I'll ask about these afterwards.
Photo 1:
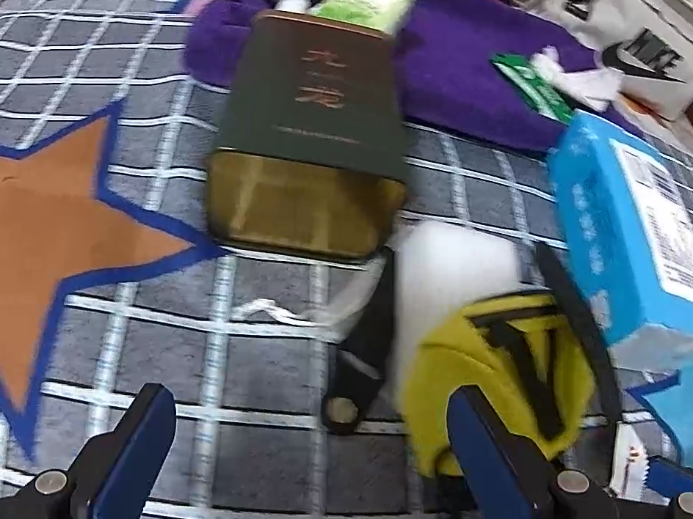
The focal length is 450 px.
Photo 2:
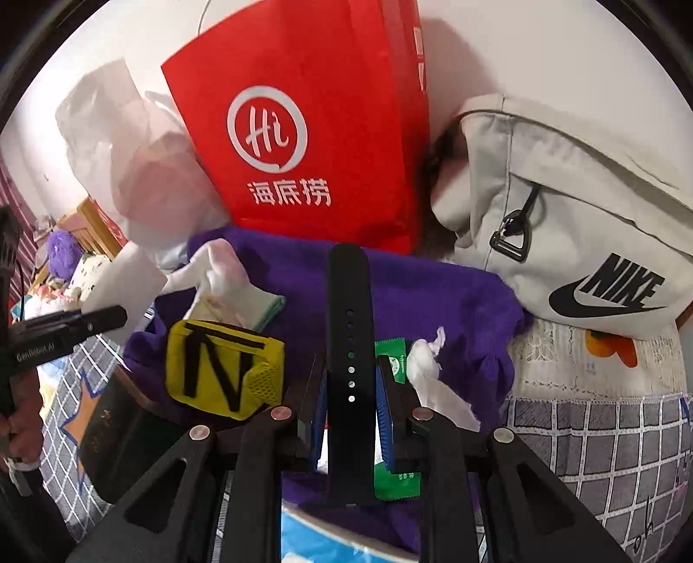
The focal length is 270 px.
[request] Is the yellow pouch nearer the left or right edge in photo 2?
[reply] left
